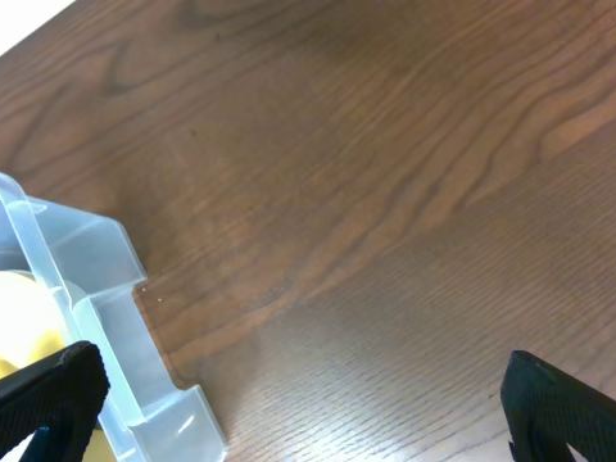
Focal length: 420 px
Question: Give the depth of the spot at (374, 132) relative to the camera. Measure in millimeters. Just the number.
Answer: 344

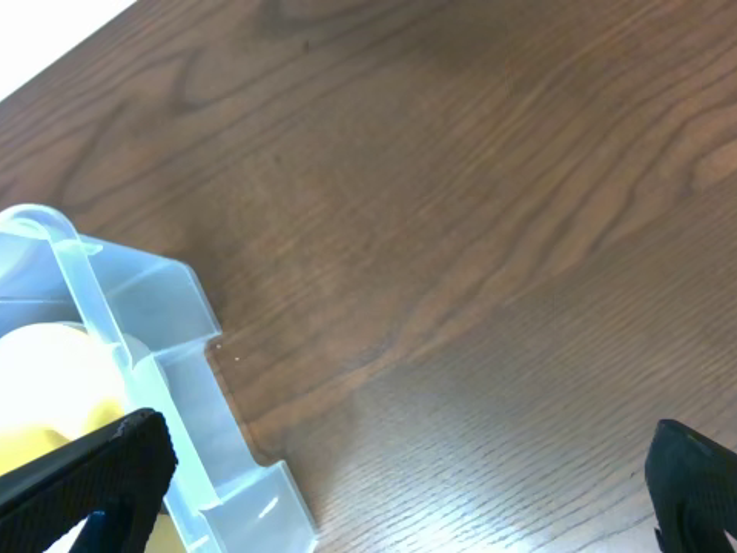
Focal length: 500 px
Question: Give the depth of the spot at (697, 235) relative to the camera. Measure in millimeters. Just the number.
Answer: 307

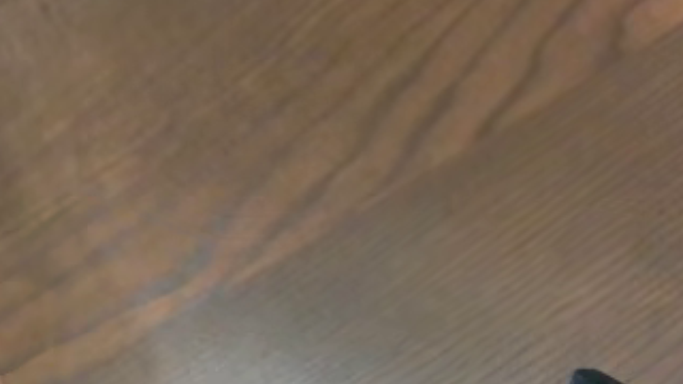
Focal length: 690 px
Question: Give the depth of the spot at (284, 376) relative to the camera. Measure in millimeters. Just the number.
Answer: 346

